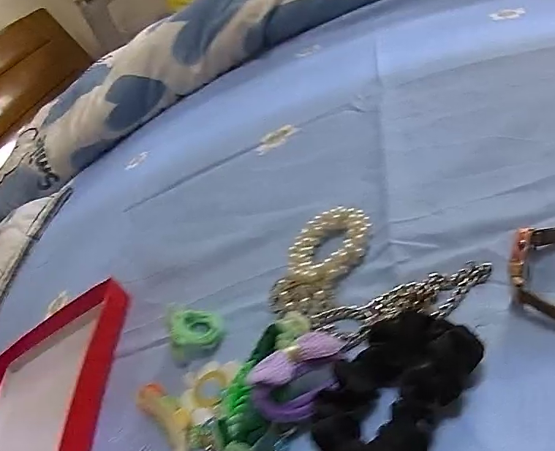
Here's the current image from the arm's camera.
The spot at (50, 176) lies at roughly 951 millimetres from the camera.
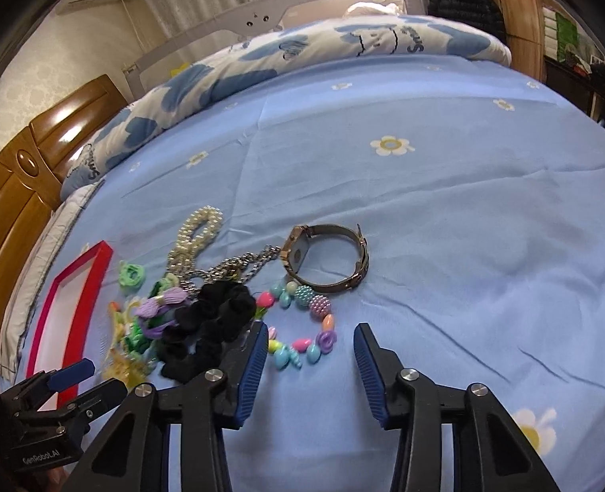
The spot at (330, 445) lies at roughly 94 millimetres from the camera.
